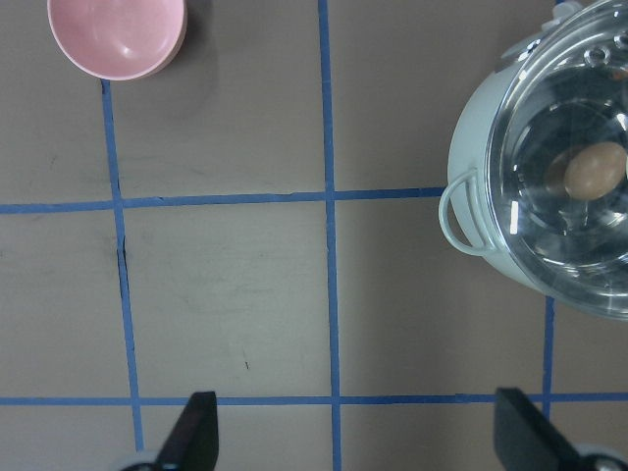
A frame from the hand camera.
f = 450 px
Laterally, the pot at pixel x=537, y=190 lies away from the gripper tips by 20.2 cm to the right.
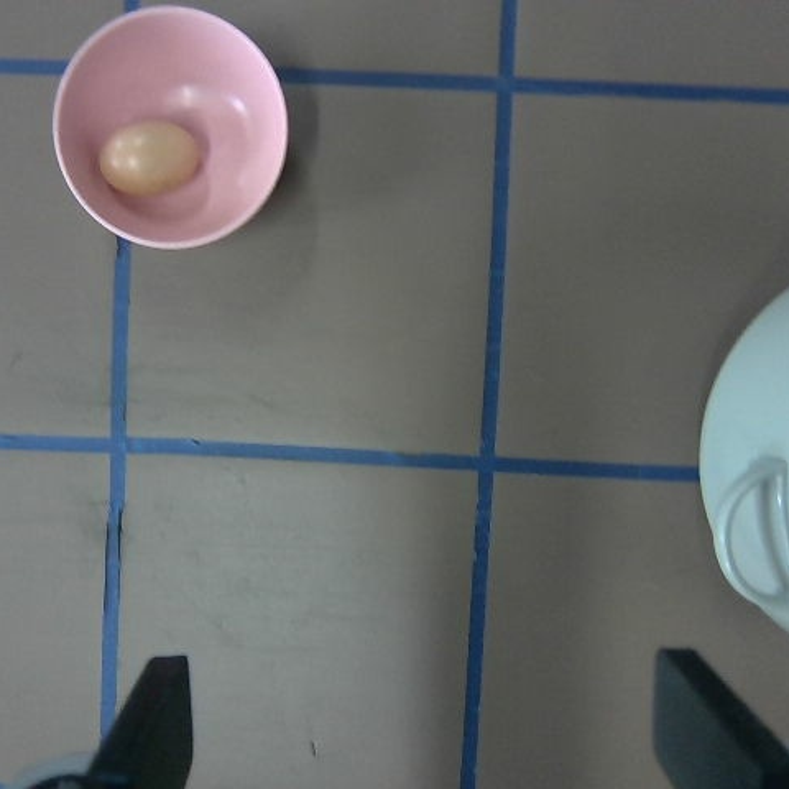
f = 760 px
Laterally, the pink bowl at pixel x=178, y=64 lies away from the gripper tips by 12.1 cm to the left.
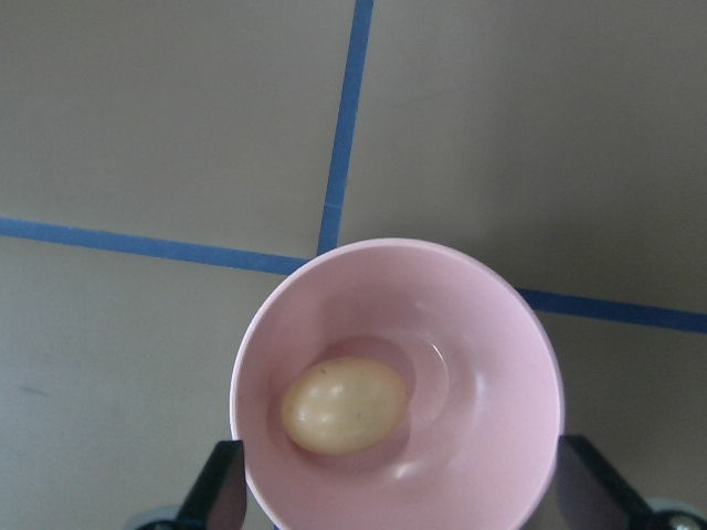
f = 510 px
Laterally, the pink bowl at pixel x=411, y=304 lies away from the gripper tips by 1.5 cm to the right.
